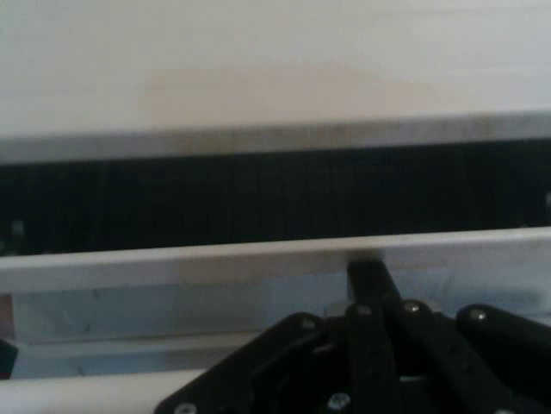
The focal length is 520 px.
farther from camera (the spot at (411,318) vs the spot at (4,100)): The spot at (4,100)
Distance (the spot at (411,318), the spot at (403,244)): 5.0 cm
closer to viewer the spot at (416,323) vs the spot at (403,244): The spot at (416,323)
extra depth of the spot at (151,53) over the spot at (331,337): 6.7 cm
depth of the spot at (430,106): 18.6 cm
